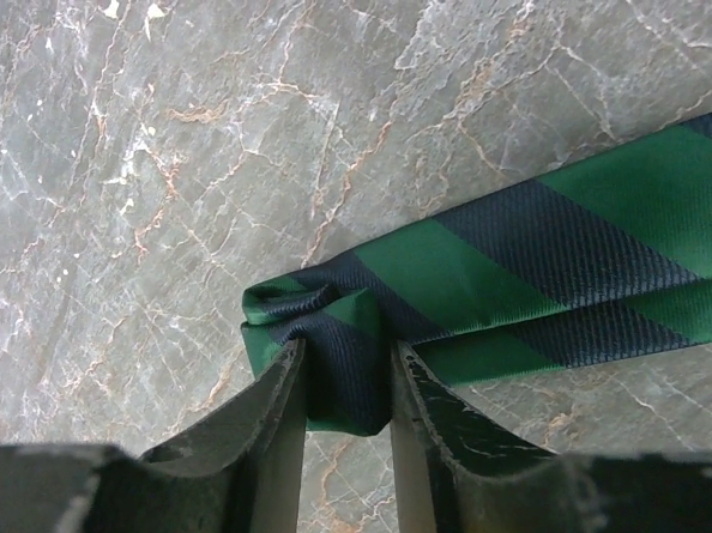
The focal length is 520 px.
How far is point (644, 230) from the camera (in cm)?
10.9
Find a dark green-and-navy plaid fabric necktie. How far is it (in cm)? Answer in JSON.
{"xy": [674, 246], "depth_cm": 10.7}
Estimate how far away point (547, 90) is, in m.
0.125
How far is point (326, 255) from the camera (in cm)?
16.5
